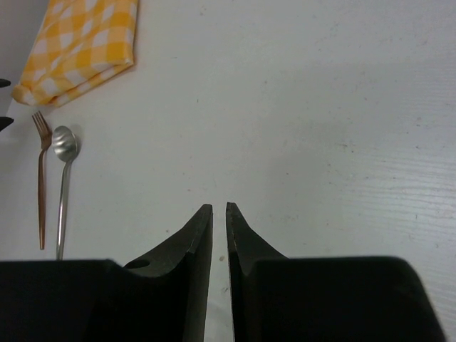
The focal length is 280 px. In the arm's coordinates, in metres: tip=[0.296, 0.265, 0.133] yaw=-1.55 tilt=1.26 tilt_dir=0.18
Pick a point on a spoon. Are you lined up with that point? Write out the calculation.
Spoon: pixel (64, 145)
Where the gripper would land if lowered straight down: (282, 233)
Offset right in the image ≈ -0.293 m
Offset up in the image ≈ 0.140 m
Image right, in the arm's axes = (cos(yaw), sin(yaw)) = (cos(-1.55), sin(-1.55)) = (0.021, -1.000)
Image up, in the arm's axes = (-sin(yaw), cos(yaw)) = (1.000, 0.021)
Move = offset right * image right + offset up * image up = -0.293 * (0.021, -1.000) + 0.140 * (1.000, 0.021) = (0.134, 0.296) m
Target = tip + move = (0.296, 0.265) + (0.134, 0.296) = (0.430, 0.561) m
Length of the move = sqrt(0.134^2 + 0.296^2) = 0.325 m
Lined up (within 0.02 m)? 0.325 >= 0.02, so no
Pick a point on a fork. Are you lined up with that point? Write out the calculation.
Fork: pixel (40, 187)
Where the gripper would land if lowered straight down: (282, 233)
Offset right in the image ≈ -0.360 m
Offset up in the image ≈ 0.095 m
Image right, in the arm's axes = (cos(yaw), sin(yaw)) = (cos(-1.55), sin(-1.55)) = (0.021, -1.000)
Image up, in the arm's axes = (-sin(yaw), cos(yaw)) = (1.000, 0.021)
Move = offset right * image right + offset up * image up = -0.360 * (0.021, -1.000) + 0.095 * (1.000, 0.021) = (0.087, 0.362) m
Target = tip + move = (0.296, 0.265) + (0.087, 0.362) = (0.383, 0.627) m
Length of the move = sqrt(0.087^2 + 0.362^2) = 0.372 m
Lined up (within 0.02 m)? 0.372 >= 0.02, so no
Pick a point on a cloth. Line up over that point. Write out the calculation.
Cloth: pixel (78, 43)
Where the gripper would land if lowered straight down: (282, 233)
Offset right in the image ≈ -0.277 m
Offset up in the image ≈ 0.300 m
Image right, in the arm's axes = (cos(yaw), sin(yaw)) = (cos(-1.55), sin(-1.55)) = (0.021, -1.000)
Image up, in the arm's axes = (-sin(yaw), cos(yaw)) = (1.000, 0.021)
Move = offset right * image right + offset up * image up = -0.277 * (0.021, -1.000) + 0.300 * (1.000, 0.021) = (0.294, 0.283) m
Target = tip + move = (0.296, 0.265) + (0.294, 0.283) = (0.590, 0.548) m
Length of the move = sqrt(0.294^2 + 0.283^2) = 0.408 m
Lined up already (within 0.02 m)? 0.408 >= 0.02, so no
